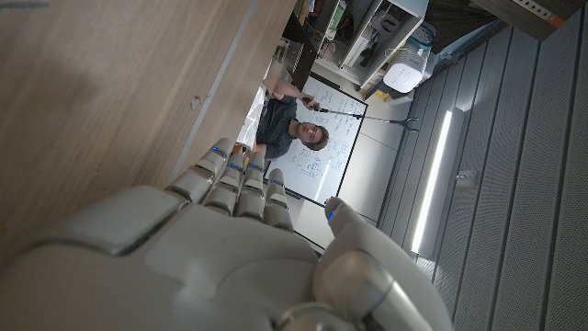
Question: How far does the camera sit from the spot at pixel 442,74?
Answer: It's roughly 79.5 in from the lens.

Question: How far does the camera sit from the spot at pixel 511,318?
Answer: It's roughly 39.5 in from the lens.

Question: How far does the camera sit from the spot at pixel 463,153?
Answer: It's roughly 60.0 in from the lens.

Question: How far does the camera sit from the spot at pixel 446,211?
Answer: It's roughly 59.4 in from the lens.

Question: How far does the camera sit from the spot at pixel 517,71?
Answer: It's roughly 52.1 in from the lens.

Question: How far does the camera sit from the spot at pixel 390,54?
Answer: It's roughly 66.7 in from the lens.

